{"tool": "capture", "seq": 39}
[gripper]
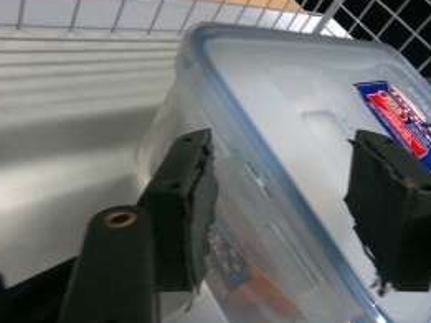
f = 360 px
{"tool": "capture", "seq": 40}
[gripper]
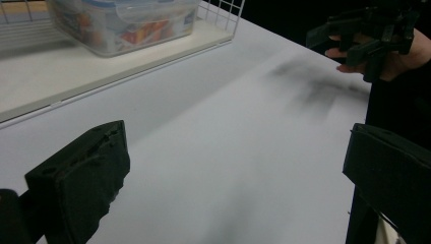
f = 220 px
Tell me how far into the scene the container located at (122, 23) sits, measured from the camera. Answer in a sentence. In camera coordinates, the container located at (122, 23) has a depth of 25.6 cm.
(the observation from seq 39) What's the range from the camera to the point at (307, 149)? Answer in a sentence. The camera is separated from the point at (307, 149) by 11.7 cm.
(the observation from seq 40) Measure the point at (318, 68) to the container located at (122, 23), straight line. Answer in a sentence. Going straight from the point at (318, 68) to the container located at (122, 23) covers 37.3 cm.
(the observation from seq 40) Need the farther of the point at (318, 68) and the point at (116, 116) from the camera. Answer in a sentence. Out of the point at (318, 68) and the point at (116, 116), the one further from the camera is the point at (318, 68).
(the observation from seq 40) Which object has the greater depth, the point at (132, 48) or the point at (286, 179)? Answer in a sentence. Between the point at (132, 48) and the point at (286, 179), the one lying at greater depth is the point at (132, 48).
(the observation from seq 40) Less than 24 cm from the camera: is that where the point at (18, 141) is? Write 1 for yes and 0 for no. 1
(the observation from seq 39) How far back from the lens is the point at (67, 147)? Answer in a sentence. Relative to the camera, the point at (67, 147) sits at a depth of 15.9 cm.
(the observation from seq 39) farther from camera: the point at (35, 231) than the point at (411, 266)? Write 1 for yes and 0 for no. 1
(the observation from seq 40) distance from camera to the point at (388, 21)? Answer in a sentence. The camera sees the point at (388, 21) at a depth of 29.3 cm.
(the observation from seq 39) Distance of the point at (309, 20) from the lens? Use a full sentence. The camera's distance to the point at (309, 20) comes out to 43.9 cm.
